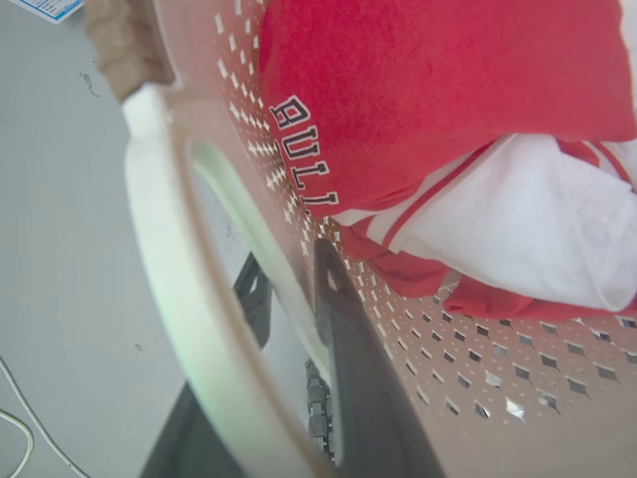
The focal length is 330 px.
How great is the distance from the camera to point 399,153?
0.115 m

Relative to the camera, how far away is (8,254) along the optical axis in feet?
1.594

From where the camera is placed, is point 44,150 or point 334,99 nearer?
point 334,99

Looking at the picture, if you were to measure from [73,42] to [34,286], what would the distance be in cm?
38.4

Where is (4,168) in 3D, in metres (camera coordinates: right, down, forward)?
(-0.488, -0.109, 0.461)

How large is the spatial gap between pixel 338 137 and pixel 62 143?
533 millimetres

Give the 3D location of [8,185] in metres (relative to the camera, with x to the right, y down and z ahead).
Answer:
(-0.484, -0.083, 0.466)

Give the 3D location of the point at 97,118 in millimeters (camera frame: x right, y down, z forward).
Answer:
(-324, -177, 448)

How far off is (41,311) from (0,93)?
0.347m

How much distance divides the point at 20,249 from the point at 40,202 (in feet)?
0.283

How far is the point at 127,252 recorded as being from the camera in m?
0.495

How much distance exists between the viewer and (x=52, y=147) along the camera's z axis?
45.9cm

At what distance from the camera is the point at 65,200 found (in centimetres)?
47.7

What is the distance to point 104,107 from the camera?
0.446m

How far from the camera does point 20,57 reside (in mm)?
426

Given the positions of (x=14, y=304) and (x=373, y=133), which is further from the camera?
(x=14, y=304)

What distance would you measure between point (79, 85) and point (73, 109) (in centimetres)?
3.5

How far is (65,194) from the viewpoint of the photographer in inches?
18.71

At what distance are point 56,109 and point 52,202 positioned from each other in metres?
0.141

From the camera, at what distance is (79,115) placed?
44.8 centimetres
